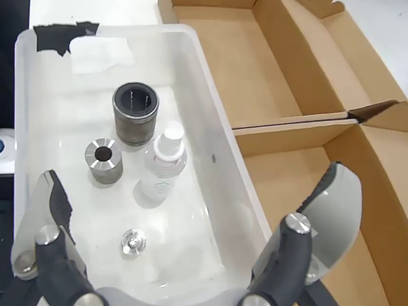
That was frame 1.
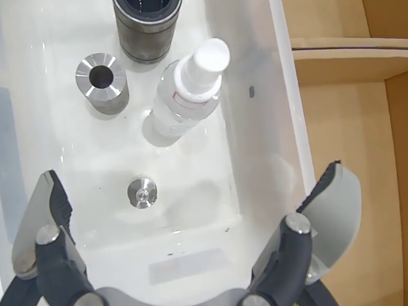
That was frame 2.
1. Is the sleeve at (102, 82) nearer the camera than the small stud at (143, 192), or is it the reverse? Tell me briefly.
Should be the sleeve.
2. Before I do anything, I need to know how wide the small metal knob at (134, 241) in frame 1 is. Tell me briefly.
That'd be about 2.6 centimetres.
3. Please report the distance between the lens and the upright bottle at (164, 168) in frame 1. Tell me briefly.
19.6 centimetres or so.
